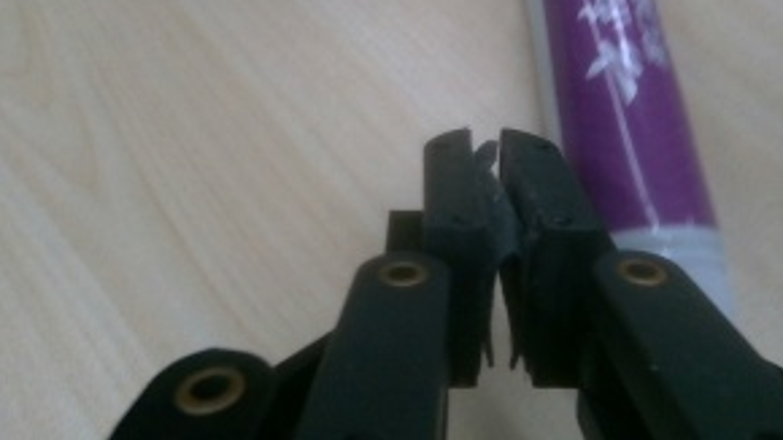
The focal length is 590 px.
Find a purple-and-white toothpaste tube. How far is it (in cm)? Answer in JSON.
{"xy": [611, 98], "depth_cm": 11.4}
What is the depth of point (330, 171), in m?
0.150
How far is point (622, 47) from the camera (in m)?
0.129
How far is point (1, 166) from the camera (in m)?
0.161
